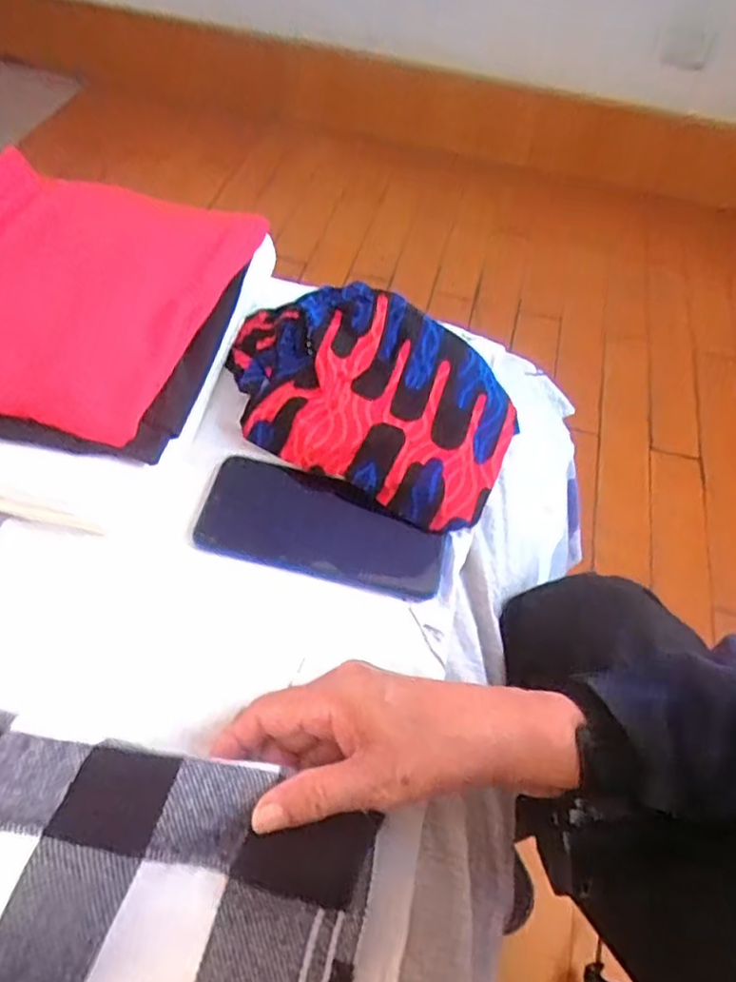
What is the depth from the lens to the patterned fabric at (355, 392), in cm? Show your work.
Opposite edges: (238, 331), (503, 463)
Real size parallel to the image plane ≈ 21.9 cm
Size in the image = sqrt((503 - 238)^2 + (463 - 331)^2) = 296 px
Focal length ≈ 690 px
Distance = focal length * real size / size in the image = 690 * 21.9 / 296 = 51.1 cm
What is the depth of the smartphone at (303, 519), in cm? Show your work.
Opposite edges: (205, 500), (445, 558)
Real size parallel to the image plane ≈ 16.8 cm
Size in the image = sqrt((445 - 205)^2 + (558 - 500)^2) = 247 px
Distance = focal length * real size / size in the image = 690 * 16.8 / 247 = 46.9 cm
